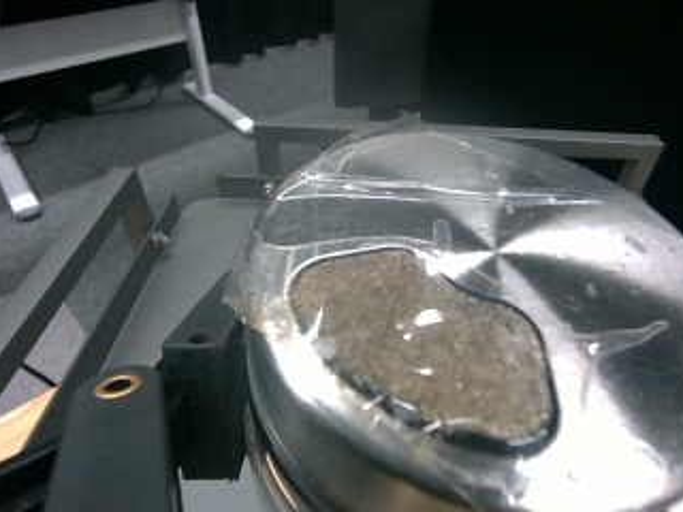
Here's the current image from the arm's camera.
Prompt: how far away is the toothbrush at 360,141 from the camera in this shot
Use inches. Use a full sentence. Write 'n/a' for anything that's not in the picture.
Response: n/a

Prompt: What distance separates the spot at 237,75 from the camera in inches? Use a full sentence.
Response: Along the camera's viewing axis, the spot at 237,75 is 108.9 inches out.

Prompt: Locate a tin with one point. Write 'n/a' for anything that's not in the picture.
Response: 611,321

